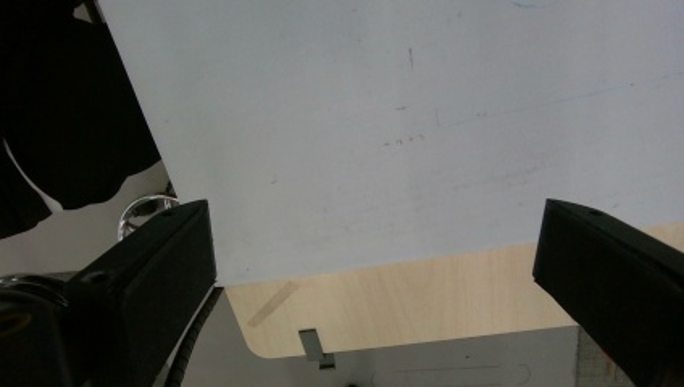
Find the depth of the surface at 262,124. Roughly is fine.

approximately 0.30m

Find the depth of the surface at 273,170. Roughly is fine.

approximately 0.31m

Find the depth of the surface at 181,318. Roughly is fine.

approximately 0.08m

